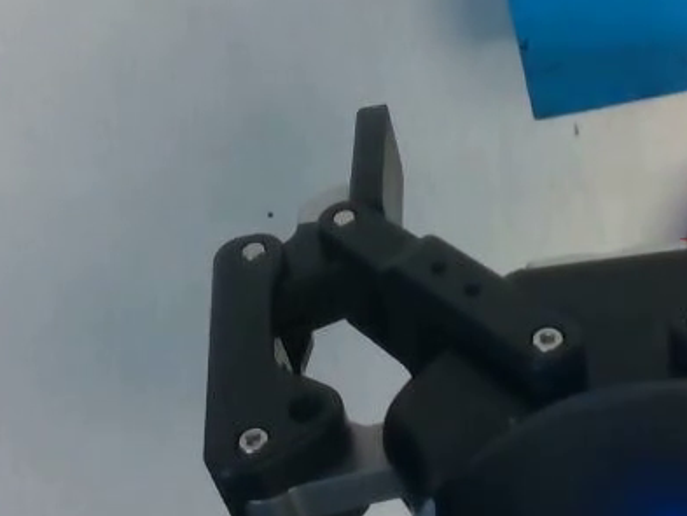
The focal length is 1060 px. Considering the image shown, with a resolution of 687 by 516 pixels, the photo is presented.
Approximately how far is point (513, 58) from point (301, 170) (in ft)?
0.28

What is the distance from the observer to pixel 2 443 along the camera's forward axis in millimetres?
488

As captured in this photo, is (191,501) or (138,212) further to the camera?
(191,501)

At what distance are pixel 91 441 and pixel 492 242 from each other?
0.683 feet

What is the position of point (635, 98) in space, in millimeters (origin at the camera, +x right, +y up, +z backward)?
(81, 44, -288)

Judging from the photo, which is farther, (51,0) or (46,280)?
(46,280)

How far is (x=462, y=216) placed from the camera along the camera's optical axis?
1.256ft

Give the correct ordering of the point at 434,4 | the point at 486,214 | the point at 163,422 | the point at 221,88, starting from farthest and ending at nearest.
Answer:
the point at 163,422, the point at 486,214, the point at 221,88, the point at 434,4

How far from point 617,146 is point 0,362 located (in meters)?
0.27

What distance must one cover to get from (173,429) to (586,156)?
0.22m

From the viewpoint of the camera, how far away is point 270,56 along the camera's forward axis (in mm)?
346

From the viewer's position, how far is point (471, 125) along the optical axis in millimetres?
357

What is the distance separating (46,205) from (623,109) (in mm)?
207

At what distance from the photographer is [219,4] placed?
335 mm

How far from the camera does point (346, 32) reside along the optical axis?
0.34 metres

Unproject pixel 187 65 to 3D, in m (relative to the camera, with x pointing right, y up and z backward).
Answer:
(-0.050, 0.063, -0.351)

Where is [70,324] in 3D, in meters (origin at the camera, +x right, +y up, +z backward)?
(-0.107, -0.026, -0.434)

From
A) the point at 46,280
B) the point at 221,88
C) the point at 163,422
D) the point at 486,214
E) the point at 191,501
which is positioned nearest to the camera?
the point at 221,88

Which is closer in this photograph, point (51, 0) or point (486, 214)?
point (51, 0)

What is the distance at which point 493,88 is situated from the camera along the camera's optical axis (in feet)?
1.14

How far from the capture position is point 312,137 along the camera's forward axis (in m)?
0.36

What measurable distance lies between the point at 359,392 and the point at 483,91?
0.513 feet

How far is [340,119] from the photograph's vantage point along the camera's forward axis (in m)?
0.36
